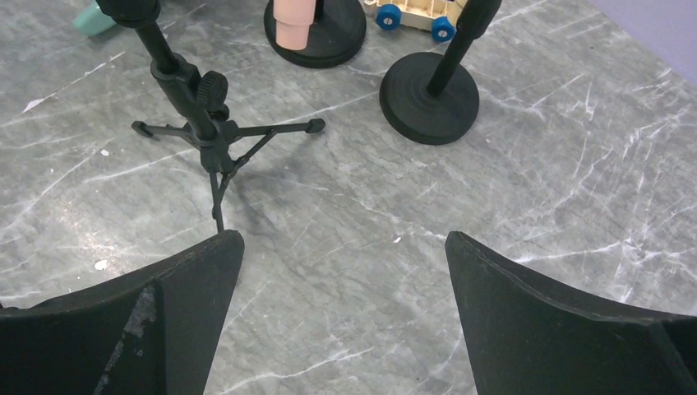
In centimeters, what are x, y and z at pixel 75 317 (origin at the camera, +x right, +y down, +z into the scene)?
(-5.1, 2.2, 6.4)

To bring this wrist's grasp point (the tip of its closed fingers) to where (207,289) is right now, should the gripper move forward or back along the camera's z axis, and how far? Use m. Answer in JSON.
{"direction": "back", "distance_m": 0.031}

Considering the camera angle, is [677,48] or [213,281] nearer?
[213,281]

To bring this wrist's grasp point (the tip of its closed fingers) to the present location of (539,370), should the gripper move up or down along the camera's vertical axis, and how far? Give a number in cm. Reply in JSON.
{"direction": "down", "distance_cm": 1.8}

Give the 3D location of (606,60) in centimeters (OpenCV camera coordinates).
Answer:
(31.9, -17.1, 44.6)

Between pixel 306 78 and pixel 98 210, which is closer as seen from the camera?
pixel 98 210

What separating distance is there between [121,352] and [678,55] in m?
0.624

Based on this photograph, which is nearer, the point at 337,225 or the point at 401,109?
the point at 337,225

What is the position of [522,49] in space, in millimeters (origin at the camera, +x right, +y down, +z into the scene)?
(205, -179, 435)

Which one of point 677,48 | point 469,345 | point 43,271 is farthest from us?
point 677,48

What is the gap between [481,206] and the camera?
36.5 cm

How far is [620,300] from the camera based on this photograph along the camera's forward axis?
0.353 metres

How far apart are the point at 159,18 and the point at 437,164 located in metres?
0.343

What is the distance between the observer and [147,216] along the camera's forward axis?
32.4 centimetres

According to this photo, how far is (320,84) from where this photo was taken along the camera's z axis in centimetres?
38.7

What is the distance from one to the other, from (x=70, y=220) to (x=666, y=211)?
603 millimetres

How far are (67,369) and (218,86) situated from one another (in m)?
0.165

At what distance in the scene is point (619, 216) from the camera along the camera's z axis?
381mm

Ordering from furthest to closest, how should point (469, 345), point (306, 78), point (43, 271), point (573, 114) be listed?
point (573, 114) > point (306, 78) > point (43, 271) > point (469, 345)

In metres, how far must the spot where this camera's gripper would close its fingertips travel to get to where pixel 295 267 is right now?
0.189

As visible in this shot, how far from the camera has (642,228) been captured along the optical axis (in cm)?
38.0

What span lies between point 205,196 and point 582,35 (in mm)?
495

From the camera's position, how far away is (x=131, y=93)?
358 mm

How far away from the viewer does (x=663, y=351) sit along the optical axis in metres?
0.047

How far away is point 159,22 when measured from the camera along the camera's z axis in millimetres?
387

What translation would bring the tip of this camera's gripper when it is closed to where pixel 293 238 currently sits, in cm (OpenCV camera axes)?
(-5.2, 2.1, 18.4)

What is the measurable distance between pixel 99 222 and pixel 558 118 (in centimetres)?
48.7
